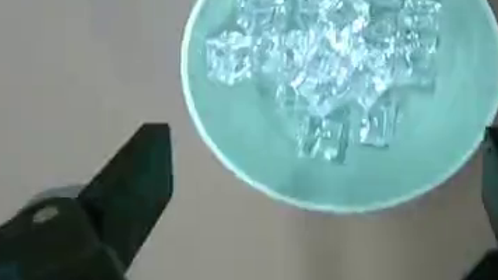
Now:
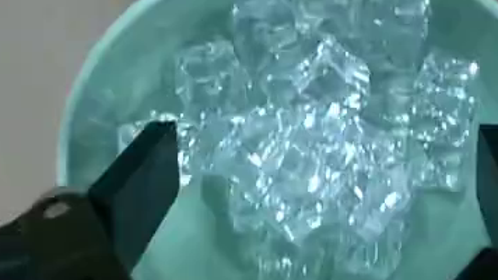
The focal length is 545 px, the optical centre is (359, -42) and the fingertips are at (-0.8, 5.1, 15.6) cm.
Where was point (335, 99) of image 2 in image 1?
[346, 22]
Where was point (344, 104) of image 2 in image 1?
[352, 25]
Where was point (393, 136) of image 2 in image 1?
[387, 52]
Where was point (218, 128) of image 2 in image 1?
[272, 47]
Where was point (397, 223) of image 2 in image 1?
[391, 107]
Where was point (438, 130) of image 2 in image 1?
[414, 48]
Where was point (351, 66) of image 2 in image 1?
[357, 3]
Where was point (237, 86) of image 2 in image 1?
[285, 19]
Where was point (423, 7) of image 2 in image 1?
out of view
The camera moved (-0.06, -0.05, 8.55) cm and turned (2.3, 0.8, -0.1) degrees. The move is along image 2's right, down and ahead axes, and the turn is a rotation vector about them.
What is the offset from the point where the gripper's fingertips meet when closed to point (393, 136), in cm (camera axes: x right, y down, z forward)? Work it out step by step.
In image 1: (387, 52)
Lens distortion: small
Without the rotation = (387, 52) rotated by (-2.3, -0.8, 0.1) degrees = (379, 75)
Parallax in y = 75 - 136 = -61 px
Pixels from centre = 75 - (-42) = 117 px
Depth = (focal length * move down - pixels from centre * move ahead) / parallax = (545 * (-0.05) - 117 * 8.55) / (-61) = (-27.25 - 1000.35) / (-61) = -1027.6 / (-61) = 16.8 cm
Right of the camera = (x - centre x) * depth / focal length = (393 - 359) * 16.8 / 545 = 1.0 cm
Down from the camera = (y - centre y) * depth / focal length = (136 - (-42)) * 16.8 / 545 = 5.5 cm
Offset = (right, down, depth) - fingertips = (1.0, 5.5, 16.8) - (-0.8, 5.1, 15.6) = (1.8, 0.4, 1.2) cm
Between the fingers? maybe
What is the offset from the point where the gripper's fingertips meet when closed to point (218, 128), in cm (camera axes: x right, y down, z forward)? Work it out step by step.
In image 1: (272, 47)
Lens distortion: small
Without the rotation = (272, 47) rotated by (-2.3, -0.8, 0.1) degrees = (263, 70)
Parallax in y = 70 - 128 = -58 px
Pixels from centre = 70 - (-42) = 112 px
Depth = (focal length * move down - pixels from centre * move ahead) / parallax = (545 * (-0.05) - 112 * 8.55) / (-58) = (-27.25 - 957.6) / (-58) = -984.85 / (-58) = 17.0 cm
Right of the camera = (x - centre x) * depth / focal length = (218 - 359) * 17.0 / 545 = -4.4 cm
Down from the camera = (y - centre y) * depth / focal length = (128 - (-42)) * 17.0 / 545 = 5.3 cm
Offset = (right, down, depth) - fingertips = (-4.4, 5.3, 17.0) - (-0.8, 5.1, 15.6) = (-3.6, 0.2, 1.4) cm
Between the fingers? maybe
